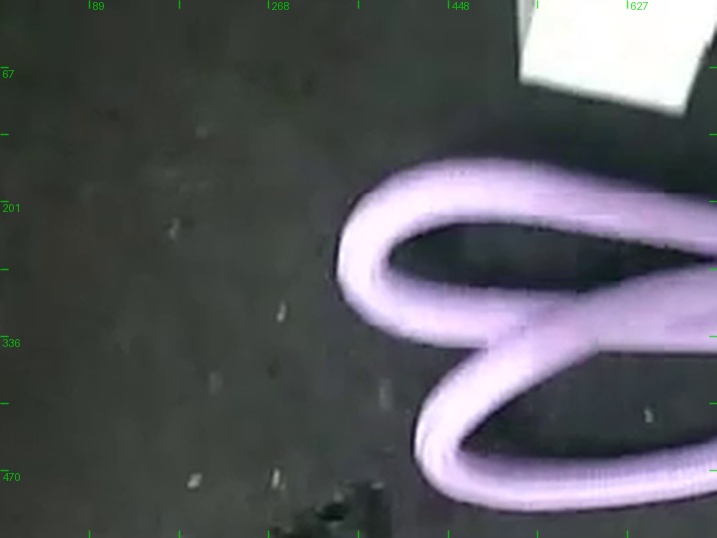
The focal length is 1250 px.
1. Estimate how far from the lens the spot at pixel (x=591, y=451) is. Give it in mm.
173
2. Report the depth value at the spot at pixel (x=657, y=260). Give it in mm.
150
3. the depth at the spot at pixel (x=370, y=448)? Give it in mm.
178
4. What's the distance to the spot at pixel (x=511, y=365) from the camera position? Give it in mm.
151
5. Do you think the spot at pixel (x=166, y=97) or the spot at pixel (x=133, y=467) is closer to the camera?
spot at pixel (x=166, y=97)
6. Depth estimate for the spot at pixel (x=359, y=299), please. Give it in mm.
155
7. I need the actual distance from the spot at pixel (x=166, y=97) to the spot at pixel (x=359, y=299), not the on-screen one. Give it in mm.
33
